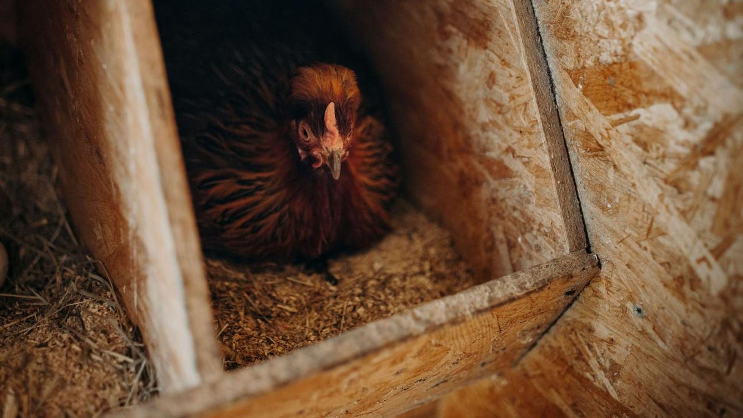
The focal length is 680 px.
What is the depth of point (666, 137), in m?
0.447
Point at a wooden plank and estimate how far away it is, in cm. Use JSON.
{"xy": [122, 157], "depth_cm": 45.5}
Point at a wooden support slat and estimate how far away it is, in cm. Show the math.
Position in the image: (398, 354)
Endpoints: (118, 413), (594, 271)
Span in pixels = √((594 − 118)² + (413 − 271)²) = 497 px
Actual span ≈ 33.5 cm
Depth = focal length × actual span / span in pixels = 680 × 33.5 / 497 = 45.8 cm
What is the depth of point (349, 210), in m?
0.642
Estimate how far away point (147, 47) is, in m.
0.410
